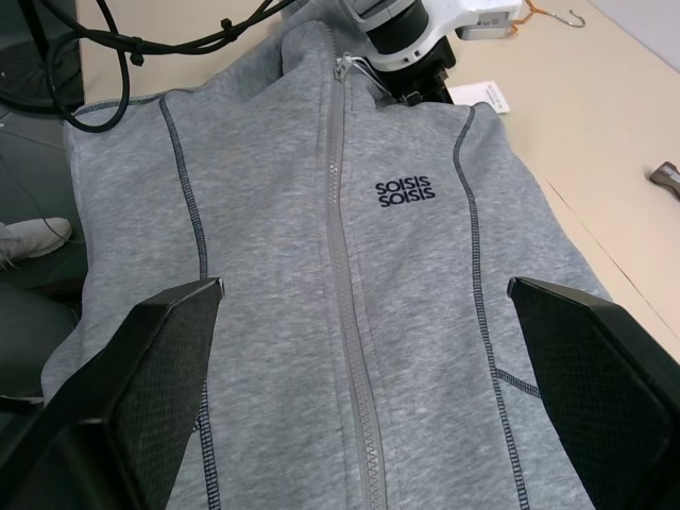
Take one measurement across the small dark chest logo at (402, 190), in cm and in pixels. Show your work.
True size ≈ 4.0 cm
Edge pixels: (378, 195), (431, 186)
Apparent size = √((431 - 378)² + (195 - 186)²) = 54 px
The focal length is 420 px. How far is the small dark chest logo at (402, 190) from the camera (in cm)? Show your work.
Distance from the camera = focal length · true size / apparent size = 420 · 4.0 / 54 = 31.1 cm
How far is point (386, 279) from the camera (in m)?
0.265
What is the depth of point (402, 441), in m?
0.211
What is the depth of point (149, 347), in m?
0.065
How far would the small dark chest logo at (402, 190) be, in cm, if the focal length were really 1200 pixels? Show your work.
Distance from the camera = focal length · true size / apparent size = 1200 · 4.0 / 54 = 88.9 cm
